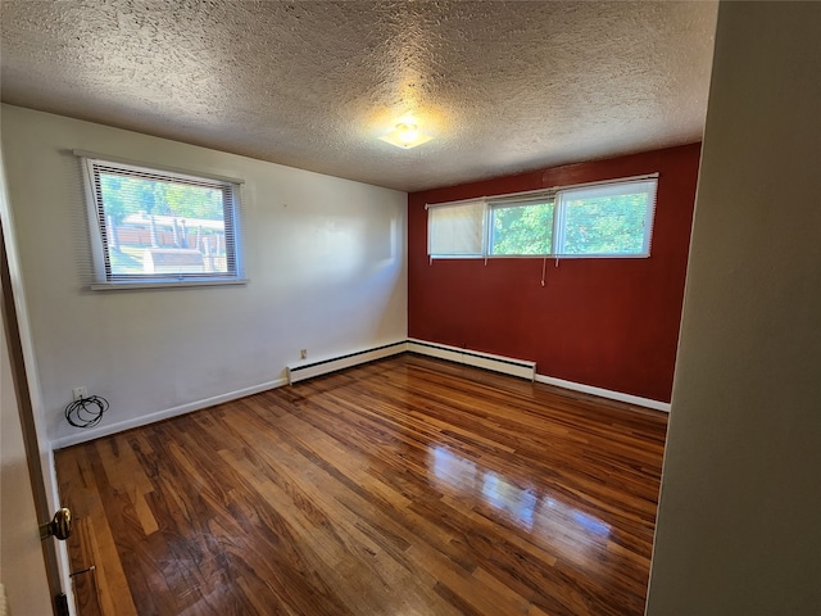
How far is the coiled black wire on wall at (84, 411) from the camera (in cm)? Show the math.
Edge pixels: (64, 410), (107, 410)
True size ≈ 31.7 cm
Size in the image = 107 − 64 = 43 px
Focal length ≈ 330 px
Distance = focal length × true size ÷ size in the image = 330 × 31.7 ÷ 43 = 243.3 cm
